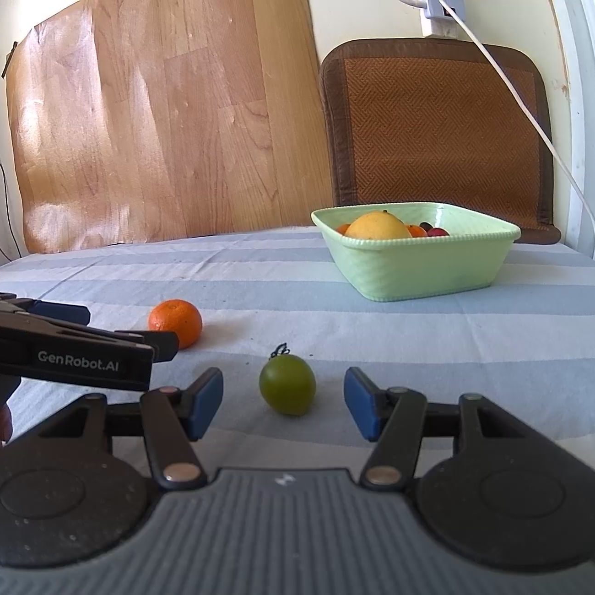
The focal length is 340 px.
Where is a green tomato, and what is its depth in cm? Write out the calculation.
Pixel: (287, 385)
Opposite edges: (279, 413), (295, 356)
Apparent size = √((295 - 279)² + (413 - 356)²) = 59 px
True size ≈ 2.9 cm
Distance = focal length · true size / apparent size = 340 · 2.9 / 59 = 16.7 cm
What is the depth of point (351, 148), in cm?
48.1
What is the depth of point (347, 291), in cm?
29.0
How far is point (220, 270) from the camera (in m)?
0.38
